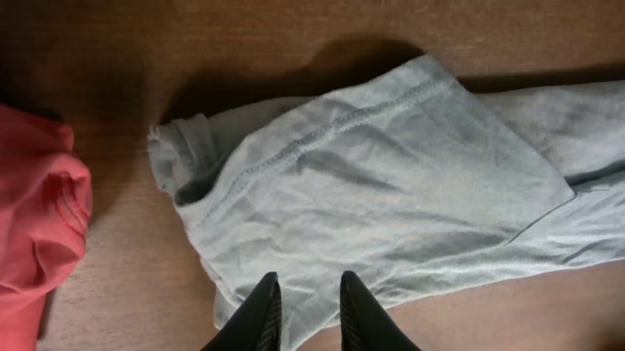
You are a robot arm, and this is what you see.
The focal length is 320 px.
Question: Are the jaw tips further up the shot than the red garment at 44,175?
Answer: No.

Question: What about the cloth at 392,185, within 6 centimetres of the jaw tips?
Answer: no

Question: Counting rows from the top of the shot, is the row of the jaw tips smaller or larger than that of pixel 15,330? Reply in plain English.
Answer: The row number is smaller for the jaw tips.

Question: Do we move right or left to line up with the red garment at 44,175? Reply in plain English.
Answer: Compared with the jaws, the red garment is off to the left.

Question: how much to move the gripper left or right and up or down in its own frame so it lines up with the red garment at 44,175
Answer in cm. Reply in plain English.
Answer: Aligning the claw with the red garment at 44,175 in the end effector's frame takes 8.7 centimetres to the left and 2.7 centimetres up.

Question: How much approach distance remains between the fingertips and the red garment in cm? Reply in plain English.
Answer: The along-axis distance from the fingertips to the red garment works out to 2.1 centimetres.

